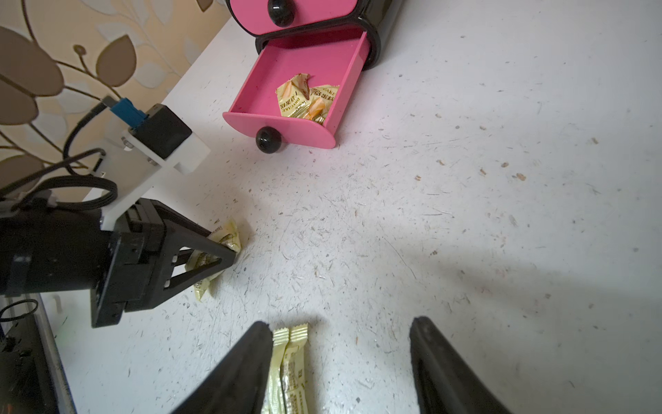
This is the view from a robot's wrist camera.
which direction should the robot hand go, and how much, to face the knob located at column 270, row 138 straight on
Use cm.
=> left 8.1; up 2.8
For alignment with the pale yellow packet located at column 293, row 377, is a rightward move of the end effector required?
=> no
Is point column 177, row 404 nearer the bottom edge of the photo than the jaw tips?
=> yes
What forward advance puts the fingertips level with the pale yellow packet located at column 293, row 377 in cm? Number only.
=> 3.2
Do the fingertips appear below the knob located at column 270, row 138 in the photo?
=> yes
